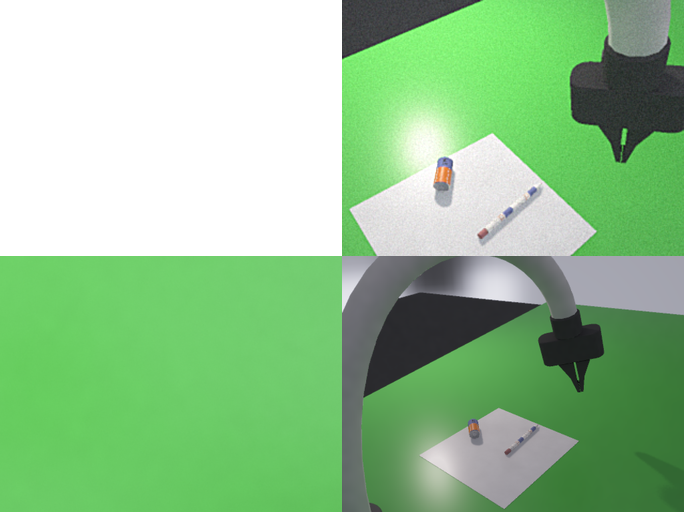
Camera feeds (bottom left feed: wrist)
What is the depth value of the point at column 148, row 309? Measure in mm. Maybe 208 mm.
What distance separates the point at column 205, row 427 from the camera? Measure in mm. It's roughly 222 mm from the lens.
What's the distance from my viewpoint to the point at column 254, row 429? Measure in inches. 9.0 in, roughly.
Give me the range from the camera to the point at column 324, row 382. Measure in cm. 23.4 cm from the camera.
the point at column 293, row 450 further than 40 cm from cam no
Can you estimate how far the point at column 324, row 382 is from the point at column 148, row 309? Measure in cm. The distance is about 8.5 cm.
